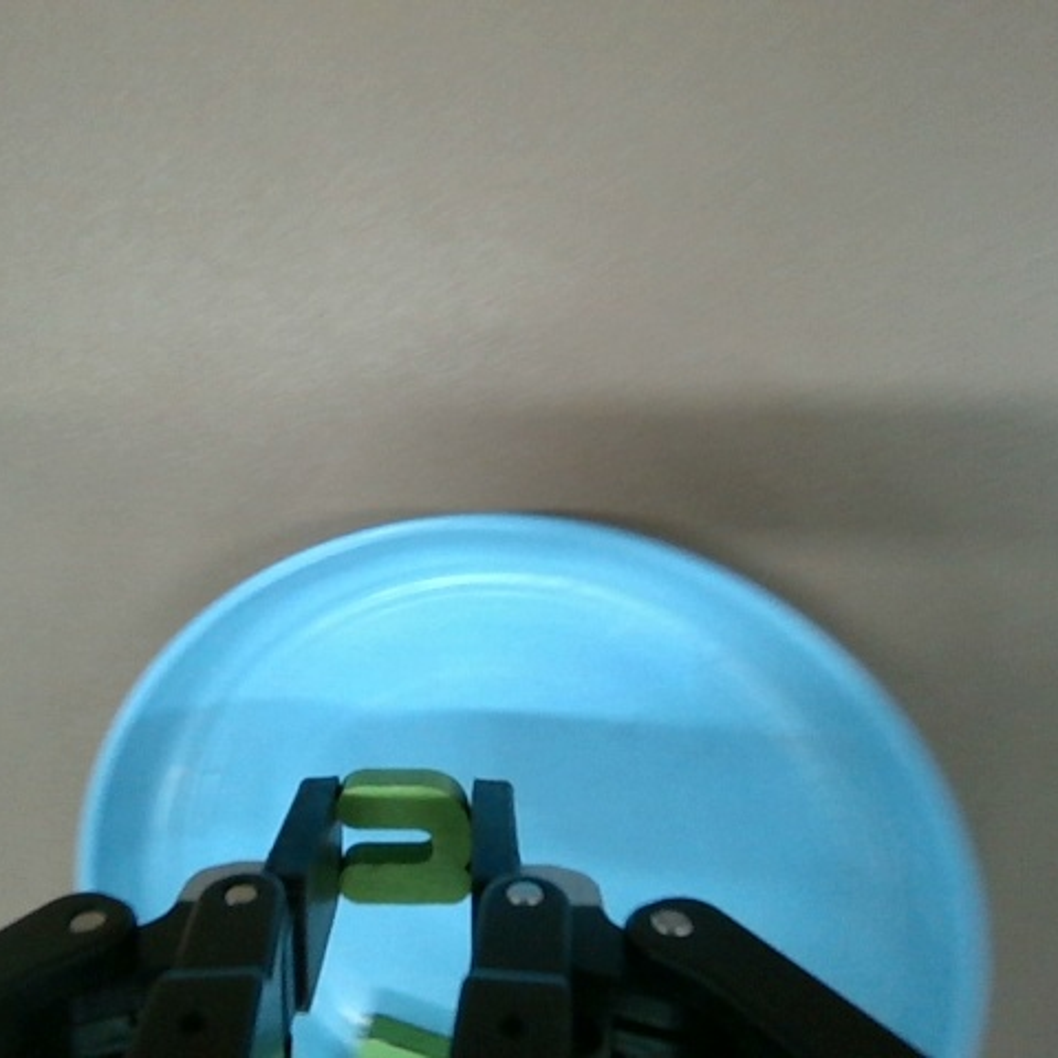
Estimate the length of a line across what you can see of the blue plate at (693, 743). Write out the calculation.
Actual span ≈ 17.2 cm
Opposite edges: (140, 681), (959, 823)
Span in the image = sqrt((959 - 140)^2 + (823 - 681)^2) = 831 px
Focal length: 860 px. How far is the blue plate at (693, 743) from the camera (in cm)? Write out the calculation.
Distance from the camera = focal length * actual span / span in the image = 860 * 17.2 / 831 = 17.8 cm
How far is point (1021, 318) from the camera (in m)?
0.174
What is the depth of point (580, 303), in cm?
18.7
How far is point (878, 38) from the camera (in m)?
0.169
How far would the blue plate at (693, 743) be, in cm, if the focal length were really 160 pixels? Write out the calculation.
Distance from the camera = focal length * actual span / span in the image = 160 * 17.2 / 831 = 3.3 cm
